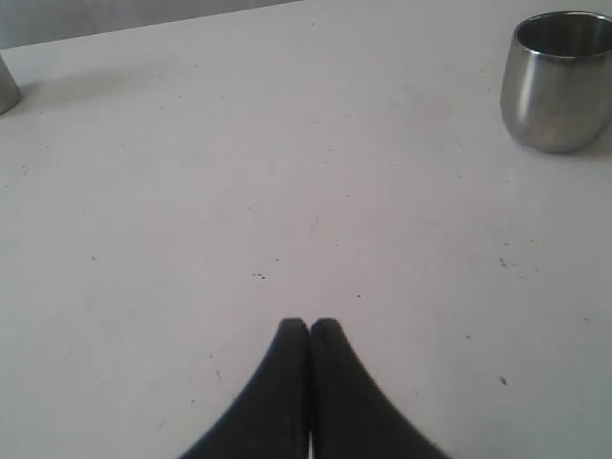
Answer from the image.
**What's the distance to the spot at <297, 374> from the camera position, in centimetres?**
approx. 9.1 cm

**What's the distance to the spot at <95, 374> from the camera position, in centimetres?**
approx. 28.1 cm

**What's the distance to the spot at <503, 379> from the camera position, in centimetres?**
approx. 25.0 cm

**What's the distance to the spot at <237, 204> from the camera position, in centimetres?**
approx. 37.7 cm

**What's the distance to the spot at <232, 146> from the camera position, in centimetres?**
approx. 43.9 cm

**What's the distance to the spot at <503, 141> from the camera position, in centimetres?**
approx. 39.4 cm

